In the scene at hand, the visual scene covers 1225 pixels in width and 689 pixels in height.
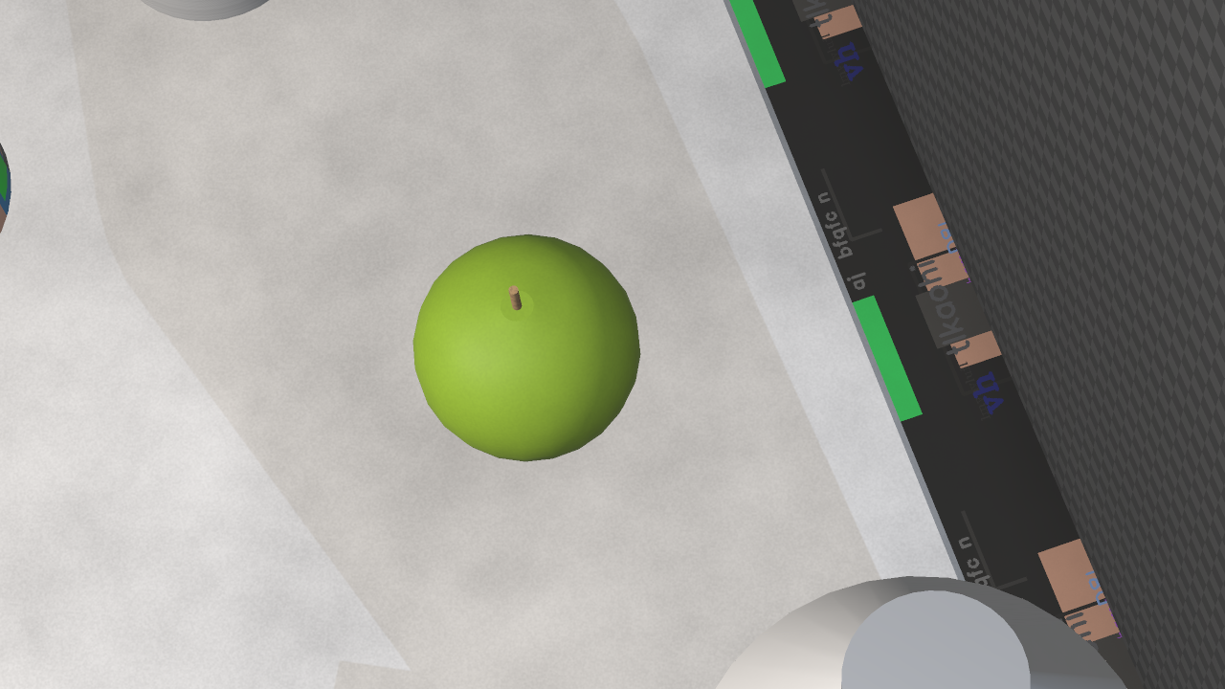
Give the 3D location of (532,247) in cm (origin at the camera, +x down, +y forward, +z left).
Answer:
(-2.6, 81.2, 2.1)

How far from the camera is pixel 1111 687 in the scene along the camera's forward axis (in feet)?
1.84

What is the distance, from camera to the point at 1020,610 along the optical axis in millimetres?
564

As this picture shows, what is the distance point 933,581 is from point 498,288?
0.25 metres

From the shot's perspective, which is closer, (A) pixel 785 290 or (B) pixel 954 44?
(A) pixel 785 290

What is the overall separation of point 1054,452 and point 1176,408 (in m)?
0.29

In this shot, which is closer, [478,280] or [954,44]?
[478,280]

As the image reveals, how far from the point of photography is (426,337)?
0.81m

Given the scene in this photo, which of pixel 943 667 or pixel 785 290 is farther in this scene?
pixel 785 290

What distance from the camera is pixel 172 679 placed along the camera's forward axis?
2.706 ft

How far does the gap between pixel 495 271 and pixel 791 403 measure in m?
0.10

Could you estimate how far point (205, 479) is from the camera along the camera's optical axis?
2.778ft

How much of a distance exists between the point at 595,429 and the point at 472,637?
0.07 metres

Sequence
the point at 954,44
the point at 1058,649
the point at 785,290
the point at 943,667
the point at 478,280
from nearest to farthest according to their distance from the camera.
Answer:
the point at 943,667 → the point at 1058,649 → the point at 478,280 → the point at 785,290 → the point at 954,44

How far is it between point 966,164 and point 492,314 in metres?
0.82

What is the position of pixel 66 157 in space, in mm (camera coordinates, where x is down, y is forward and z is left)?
(-54, 889, 158)

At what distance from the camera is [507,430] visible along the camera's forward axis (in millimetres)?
804

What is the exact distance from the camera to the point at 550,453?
815mm

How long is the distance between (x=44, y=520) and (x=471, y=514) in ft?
0.39

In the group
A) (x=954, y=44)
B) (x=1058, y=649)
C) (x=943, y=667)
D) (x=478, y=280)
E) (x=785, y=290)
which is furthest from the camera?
(x=954, y=44)

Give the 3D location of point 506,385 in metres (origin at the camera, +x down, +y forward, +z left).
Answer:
(0.011, 0.797, 0.027)

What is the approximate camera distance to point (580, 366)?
80.0cm

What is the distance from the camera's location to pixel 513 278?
803 millimetres
